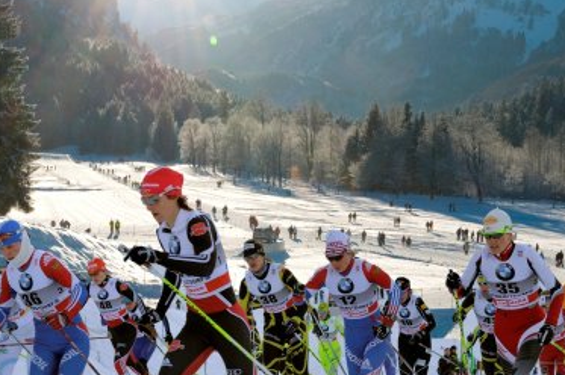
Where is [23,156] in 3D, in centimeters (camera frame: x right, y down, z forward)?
(-1531, -183, 4323)

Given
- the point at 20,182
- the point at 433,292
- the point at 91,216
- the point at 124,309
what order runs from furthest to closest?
1. the point at 91,216
2. the point at 20,182
3. the point at 433,292
4. the point at 124,309

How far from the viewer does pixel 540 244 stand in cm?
5613

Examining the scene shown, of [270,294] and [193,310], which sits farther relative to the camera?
[270,294]

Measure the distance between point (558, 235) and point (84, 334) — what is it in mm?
63146

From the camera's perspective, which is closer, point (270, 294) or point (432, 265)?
point (270, 294)

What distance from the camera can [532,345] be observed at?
7.45 meters

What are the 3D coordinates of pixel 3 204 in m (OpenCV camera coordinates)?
(-16.18, 1.01, 42.41)

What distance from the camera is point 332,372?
43.2 ft

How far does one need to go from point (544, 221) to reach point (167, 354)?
3016 inches

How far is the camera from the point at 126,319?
510 inches

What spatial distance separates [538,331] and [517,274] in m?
0.62

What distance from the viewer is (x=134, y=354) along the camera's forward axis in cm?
1310

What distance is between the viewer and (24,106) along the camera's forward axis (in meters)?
44.0

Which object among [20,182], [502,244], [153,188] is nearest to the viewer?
[153,188]

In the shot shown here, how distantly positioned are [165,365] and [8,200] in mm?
39262

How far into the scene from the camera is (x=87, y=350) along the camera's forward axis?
7.97 m

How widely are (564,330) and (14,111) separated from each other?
120 feet

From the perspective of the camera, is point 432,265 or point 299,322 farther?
point 432,265

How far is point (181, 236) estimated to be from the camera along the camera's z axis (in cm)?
614

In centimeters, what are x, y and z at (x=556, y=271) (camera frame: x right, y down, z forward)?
(1567, 481, 4194)

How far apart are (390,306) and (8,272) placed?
4439 mm

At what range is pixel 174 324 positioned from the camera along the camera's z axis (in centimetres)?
2232
